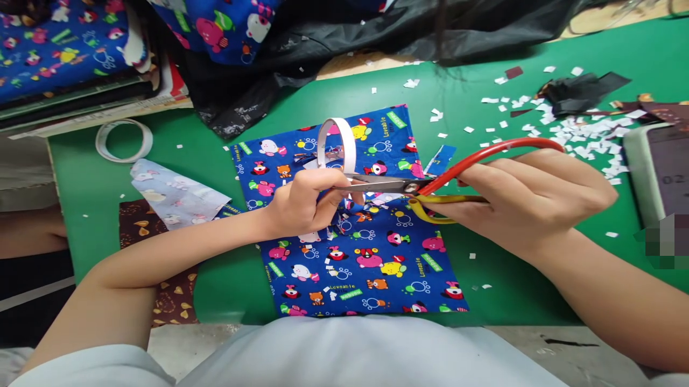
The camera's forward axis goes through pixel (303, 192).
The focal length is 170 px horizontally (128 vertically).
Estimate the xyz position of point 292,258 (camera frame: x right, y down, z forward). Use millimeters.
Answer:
(-14, 110, 215)

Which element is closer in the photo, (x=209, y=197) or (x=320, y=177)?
(x=320, y=177)

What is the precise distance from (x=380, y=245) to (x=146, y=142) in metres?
0.363

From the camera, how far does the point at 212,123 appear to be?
0.231m

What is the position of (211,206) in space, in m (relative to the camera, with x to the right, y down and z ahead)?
(-0.119, 0.023, 0.222)

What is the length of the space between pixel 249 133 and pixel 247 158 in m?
0.045

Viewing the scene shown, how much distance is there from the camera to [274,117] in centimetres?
21.5

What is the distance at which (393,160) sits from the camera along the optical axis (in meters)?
0.188

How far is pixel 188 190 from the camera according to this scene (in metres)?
0.215

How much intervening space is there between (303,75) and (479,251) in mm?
339

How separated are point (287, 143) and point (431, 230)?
20.9 cm

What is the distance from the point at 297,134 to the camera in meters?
0.205

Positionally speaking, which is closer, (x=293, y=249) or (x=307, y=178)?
(x=307, y=178)

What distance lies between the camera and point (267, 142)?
21.2 cm

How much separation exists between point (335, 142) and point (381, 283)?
223 millimetres

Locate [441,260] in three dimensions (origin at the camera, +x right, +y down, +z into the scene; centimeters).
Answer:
(15.1, 9.7, 18.6)

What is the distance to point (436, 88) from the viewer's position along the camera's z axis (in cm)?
18.8

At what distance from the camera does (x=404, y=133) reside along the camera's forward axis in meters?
0.182

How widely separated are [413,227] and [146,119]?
404 mm

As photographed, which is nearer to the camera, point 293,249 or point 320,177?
point 320,177

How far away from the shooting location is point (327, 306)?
0.678 feet
